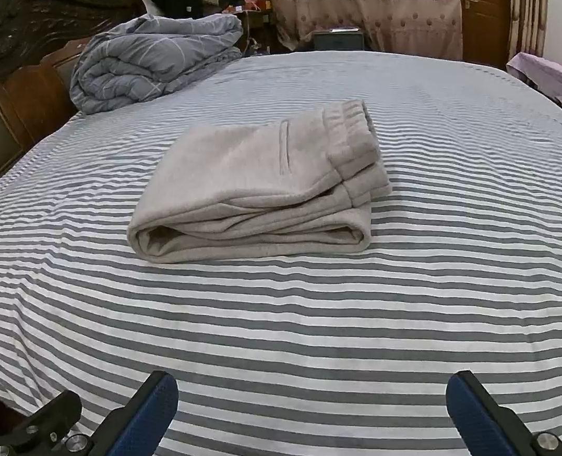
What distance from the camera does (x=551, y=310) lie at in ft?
0.658

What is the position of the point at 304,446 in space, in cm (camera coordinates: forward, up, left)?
(17.3, -14.2, -1.3)

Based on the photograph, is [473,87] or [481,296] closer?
[481,296]

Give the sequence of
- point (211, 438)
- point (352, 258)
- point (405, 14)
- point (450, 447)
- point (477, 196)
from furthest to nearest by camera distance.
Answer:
point (405, 14) → point (477, 196) → point (352, 258) → point (211, 438) → point (450, 447)

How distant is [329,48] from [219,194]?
3023mm

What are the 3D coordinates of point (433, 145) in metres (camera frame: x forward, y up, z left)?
(0.449, 0.137, -0.232)

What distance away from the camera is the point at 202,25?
111.7 centimetres

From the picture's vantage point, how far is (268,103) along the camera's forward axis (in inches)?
26.57

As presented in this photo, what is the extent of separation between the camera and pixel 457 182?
0.362 m

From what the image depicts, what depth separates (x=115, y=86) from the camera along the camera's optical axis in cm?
93.7

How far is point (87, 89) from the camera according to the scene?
38.23 inches

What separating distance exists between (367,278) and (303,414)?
0.406 feet

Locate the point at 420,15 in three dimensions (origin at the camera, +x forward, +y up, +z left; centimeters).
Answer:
(247.3, 221.5, -129.1)

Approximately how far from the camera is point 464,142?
46.3cm

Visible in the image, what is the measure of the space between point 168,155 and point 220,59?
1089mm

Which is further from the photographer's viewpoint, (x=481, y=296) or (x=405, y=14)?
(x=405, y=14)

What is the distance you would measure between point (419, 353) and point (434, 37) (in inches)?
137.02

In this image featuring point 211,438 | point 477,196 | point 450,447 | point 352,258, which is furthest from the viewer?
point 477,196

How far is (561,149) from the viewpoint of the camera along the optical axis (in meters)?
0.455

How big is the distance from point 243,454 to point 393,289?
0.564ft

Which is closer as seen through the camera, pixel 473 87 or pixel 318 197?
pixel 318 197

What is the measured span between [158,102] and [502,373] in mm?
1036

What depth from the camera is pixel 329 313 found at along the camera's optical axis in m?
0.236
